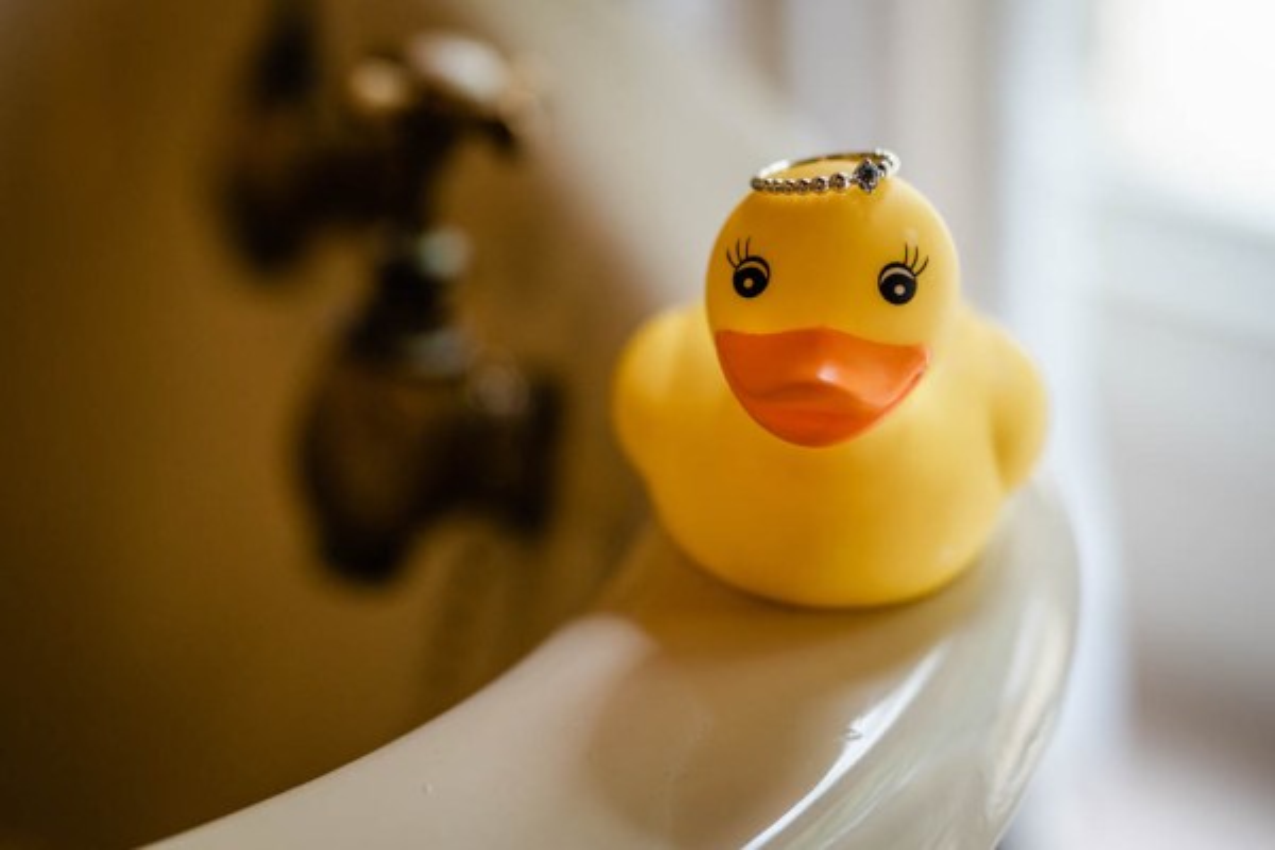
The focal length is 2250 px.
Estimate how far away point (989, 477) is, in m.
0.30
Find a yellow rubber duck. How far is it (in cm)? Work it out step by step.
Position in the image: (831, 398)
Edges: (827, 160), (831, 606)
Size in the image = sqrt((831 - 827)^2 + (606 - 160)^2) = 446 px
Actual size: about 5.7 cm
Distance from the camera = focal length * actual size / size in the image = 2250 * 5.7 / 446 = 28.8 cm
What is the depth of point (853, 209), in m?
0.27
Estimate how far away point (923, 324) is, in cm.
27.2
